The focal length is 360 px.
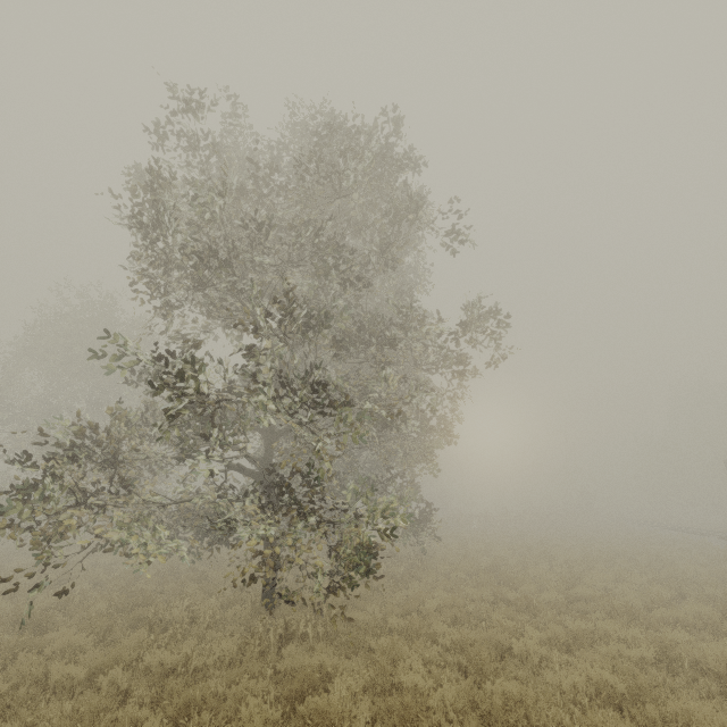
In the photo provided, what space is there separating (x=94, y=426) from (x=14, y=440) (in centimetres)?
2152

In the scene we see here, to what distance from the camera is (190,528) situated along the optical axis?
45.4 feet

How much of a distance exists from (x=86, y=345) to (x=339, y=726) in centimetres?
2704

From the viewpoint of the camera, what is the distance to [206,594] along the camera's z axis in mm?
11023

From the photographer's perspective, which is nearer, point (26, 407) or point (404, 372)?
point (404, 372)

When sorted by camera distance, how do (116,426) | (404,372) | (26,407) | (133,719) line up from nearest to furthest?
(133,719), (116,426), (404,372), (26,407)

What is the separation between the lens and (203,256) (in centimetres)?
721

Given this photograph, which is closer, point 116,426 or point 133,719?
point 133,719

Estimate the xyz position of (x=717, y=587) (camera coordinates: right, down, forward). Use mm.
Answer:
(11316, 7175, 11625)

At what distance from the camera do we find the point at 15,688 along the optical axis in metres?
5.96

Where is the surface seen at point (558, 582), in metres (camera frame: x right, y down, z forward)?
(6.69, 7.51, 12.48)

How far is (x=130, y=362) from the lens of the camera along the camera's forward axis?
623 centimetres

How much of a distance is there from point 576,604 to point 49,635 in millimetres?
13342

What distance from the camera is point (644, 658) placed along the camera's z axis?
7223mm

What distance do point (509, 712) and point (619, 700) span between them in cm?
213

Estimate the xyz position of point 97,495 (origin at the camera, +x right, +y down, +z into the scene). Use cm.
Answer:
(-598, 297, 816)

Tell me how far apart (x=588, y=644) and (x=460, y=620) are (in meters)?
2.81

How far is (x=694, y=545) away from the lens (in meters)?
22.2

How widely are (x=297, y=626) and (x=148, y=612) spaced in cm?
424

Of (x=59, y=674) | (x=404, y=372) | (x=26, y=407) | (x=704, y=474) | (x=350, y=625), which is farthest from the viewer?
(x=704, y=474)

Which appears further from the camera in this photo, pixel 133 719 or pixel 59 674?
pixel 59 674

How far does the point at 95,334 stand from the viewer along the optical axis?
24.1 metres
